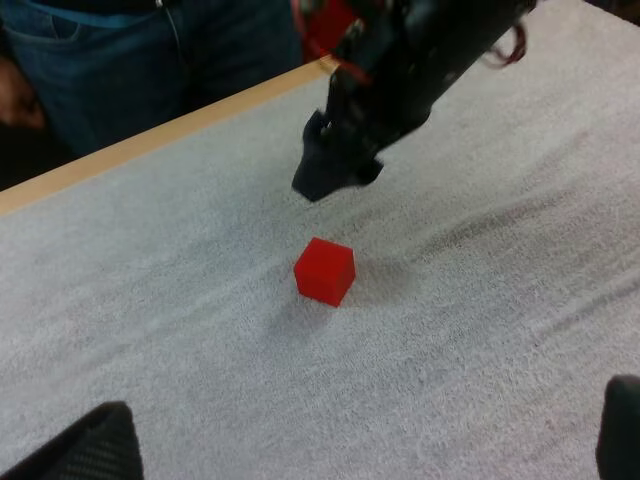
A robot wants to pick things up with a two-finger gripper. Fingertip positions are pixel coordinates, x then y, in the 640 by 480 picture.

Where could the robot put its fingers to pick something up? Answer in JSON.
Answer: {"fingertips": [[296, 315], [355, 244]]}

